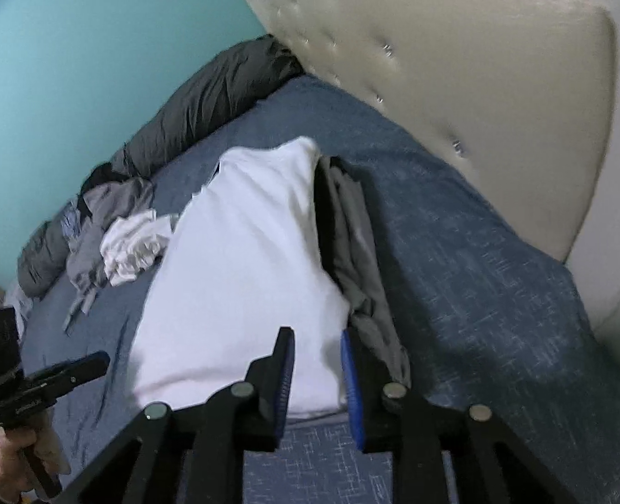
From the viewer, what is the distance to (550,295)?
0.536 feet

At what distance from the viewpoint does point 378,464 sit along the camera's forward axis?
0.527 feet

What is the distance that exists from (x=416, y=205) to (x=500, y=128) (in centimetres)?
13.8

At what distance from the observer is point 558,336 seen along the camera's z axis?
0.470 ft

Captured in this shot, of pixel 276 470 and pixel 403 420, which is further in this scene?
pixel 276 470

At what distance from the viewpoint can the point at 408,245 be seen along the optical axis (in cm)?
26.7

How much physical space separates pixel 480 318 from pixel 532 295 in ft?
0.163

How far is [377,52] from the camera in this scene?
272mm

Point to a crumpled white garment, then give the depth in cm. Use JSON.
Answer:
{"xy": [132, 248], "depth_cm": 51.7}

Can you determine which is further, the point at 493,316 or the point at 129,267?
the point at 129,267

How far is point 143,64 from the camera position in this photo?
835mm

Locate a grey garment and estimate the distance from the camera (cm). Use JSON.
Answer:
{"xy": [355, 243], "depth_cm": 26.9}

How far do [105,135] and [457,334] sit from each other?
1.458 metres

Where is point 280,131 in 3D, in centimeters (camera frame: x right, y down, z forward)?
(-6.2, -25.6, 56.5)

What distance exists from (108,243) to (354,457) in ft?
2.214

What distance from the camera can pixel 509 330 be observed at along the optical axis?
0.554ft

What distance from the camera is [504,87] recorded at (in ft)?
0.411

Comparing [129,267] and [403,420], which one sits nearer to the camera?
[403,420]

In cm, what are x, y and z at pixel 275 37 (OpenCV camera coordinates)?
(-11.9, -71.5, 75.0)
